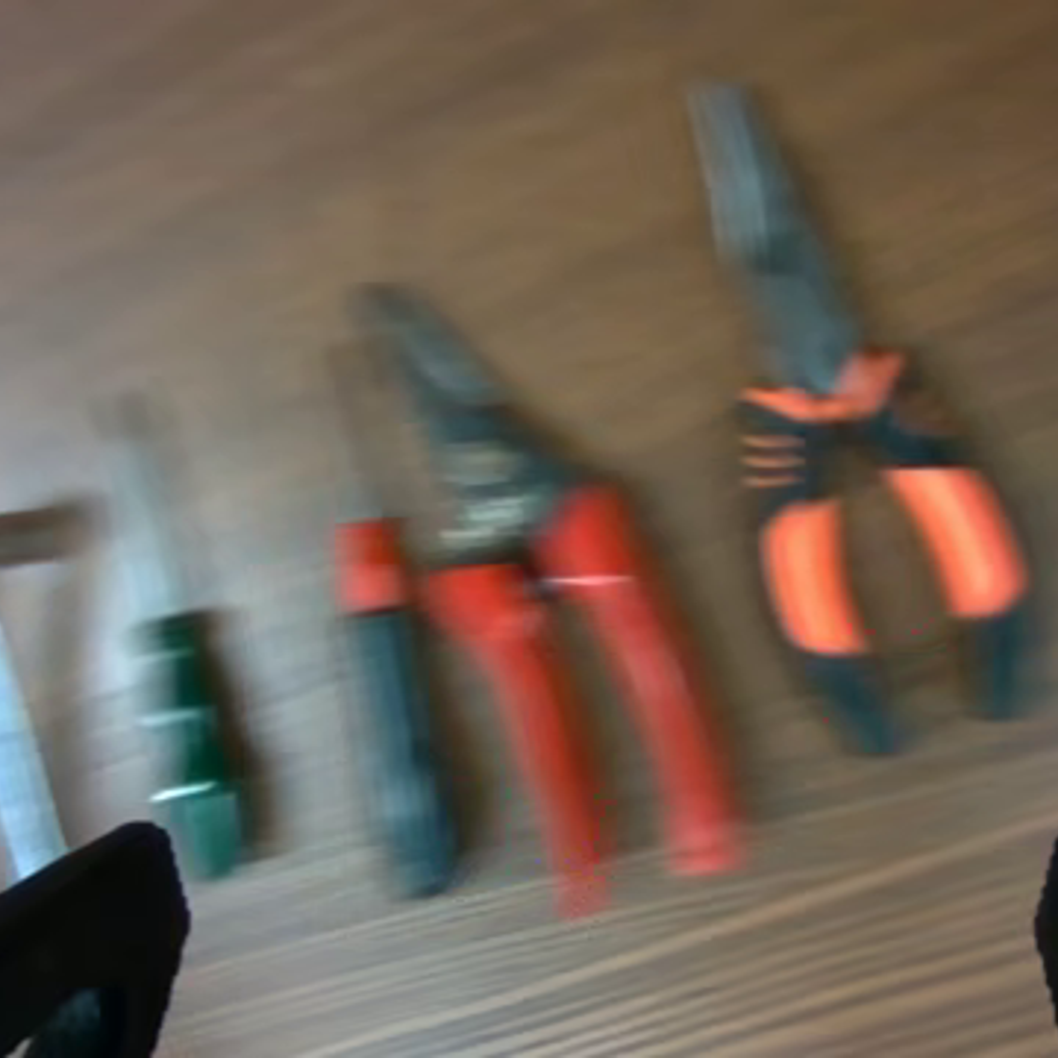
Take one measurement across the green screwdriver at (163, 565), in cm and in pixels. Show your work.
Physical span ≈ 13.4 cm
Endpoints: (139, 396), (207, 877)
Span in pixels = √((207 - 139)² + (877 - 396)²) = 486 px
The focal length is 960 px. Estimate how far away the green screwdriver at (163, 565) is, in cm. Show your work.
Distance from the camera = focal length · physical span / span in pixels = 960 · 13.4 / 486 = 26.5 cm
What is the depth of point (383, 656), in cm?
24.2
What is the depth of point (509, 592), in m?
0.24
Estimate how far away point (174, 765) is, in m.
0.25
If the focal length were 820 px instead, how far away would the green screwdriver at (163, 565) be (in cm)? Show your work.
Distance from the camera = focal length · physical span / span in pixels = 820 · 13.4 / 486 = 22.6 cm
